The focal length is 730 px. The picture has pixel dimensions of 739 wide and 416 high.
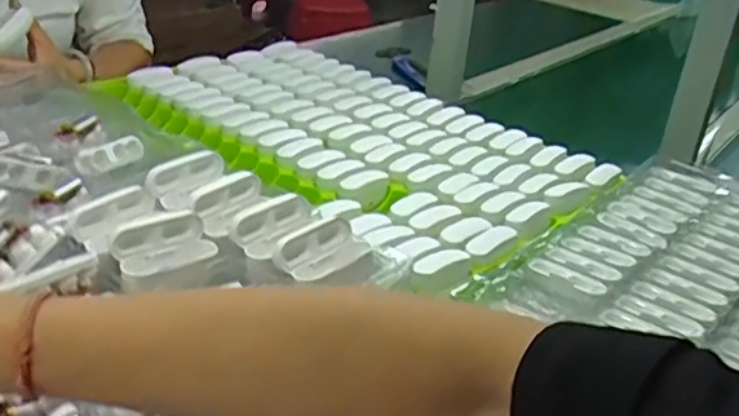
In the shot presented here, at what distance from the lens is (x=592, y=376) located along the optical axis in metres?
0.251

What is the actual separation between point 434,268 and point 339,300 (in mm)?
333

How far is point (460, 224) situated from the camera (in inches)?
27.03

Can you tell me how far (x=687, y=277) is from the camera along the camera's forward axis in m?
0.606

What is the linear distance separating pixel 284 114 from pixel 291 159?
11.7 centimetres

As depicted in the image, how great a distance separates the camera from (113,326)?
288 millimetres

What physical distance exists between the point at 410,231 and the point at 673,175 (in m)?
0.322

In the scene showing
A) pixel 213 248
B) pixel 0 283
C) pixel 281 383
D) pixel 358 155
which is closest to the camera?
pixel 281 383

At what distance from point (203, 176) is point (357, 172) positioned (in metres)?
0.225

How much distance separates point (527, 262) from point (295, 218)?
20.3cm

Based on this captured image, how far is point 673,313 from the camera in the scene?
0.554 meters

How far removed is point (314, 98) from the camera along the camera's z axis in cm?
93.8

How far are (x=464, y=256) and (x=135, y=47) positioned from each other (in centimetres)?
64.3

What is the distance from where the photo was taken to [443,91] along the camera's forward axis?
1.085m

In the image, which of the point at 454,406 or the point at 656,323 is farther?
the point at 656,323

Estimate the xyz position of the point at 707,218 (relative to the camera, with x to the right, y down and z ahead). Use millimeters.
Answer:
(331, 11, 714)

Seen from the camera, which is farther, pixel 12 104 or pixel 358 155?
pixel 358 155

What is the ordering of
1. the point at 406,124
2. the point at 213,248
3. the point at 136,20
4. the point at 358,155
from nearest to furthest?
the point at 213,248
the point at 358,155
the point at 406,124
the point at 136,20

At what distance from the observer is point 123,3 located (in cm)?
102.2

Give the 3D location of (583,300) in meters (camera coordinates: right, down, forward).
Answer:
(0.168, 0.073, 0.573)

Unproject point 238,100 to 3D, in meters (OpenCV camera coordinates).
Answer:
(-0.164, -0.135, 0.910)

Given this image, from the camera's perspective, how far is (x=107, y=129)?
0.647 metres

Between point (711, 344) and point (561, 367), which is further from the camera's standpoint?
point (711, 344)
